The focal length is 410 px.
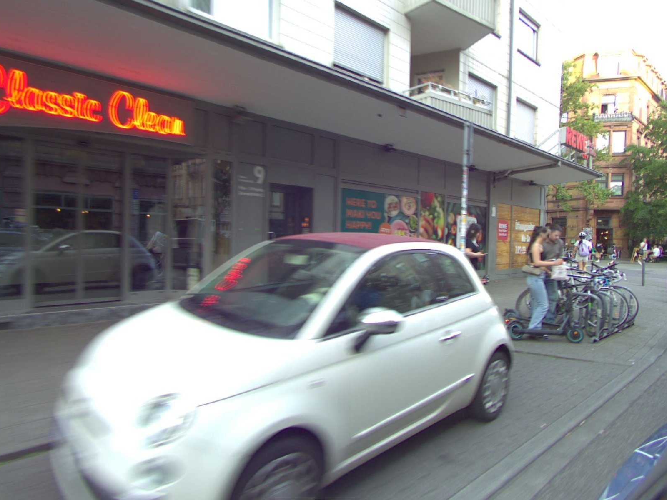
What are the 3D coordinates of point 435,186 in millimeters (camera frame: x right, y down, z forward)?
(2755, -1638, 11279)

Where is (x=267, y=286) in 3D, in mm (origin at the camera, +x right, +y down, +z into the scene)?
(-570, 295, 3505)

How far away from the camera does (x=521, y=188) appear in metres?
14.7

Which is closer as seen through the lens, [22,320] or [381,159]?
[22,320]

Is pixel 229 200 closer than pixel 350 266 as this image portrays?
No

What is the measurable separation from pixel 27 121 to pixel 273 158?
3.83 meters

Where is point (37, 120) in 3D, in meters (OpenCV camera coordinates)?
(-3.83, -1.61, 5.18)

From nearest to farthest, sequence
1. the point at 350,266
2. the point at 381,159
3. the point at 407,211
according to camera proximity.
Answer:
the point at 350,266 < the point at 381,159 < the point at 407,211

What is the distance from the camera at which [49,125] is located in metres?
5.23

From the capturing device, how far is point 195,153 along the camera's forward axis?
22.5ft

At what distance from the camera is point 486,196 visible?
1311cm

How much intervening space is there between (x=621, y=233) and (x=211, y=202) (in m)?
42.1

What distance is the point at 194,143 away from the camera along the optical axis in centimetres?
671

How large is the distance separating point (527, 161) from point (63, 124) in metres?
11.7

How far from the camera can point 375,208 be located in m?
9.73

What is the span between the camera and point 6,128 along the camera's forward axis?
5398 millimetres

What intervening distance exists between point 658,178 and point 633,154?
509cm

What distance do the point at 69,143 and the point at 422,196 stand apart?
26.0 feet

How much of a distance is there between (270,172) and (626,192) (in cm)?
4016

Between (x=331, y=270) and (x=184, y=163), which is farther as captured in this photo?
(x=184, y=163)

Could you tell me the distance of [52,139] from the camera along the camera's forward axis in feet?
18.9

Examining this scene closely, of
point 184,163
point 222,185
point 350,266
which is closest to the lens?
point 350,266

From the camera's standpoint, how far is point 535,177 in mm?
15094
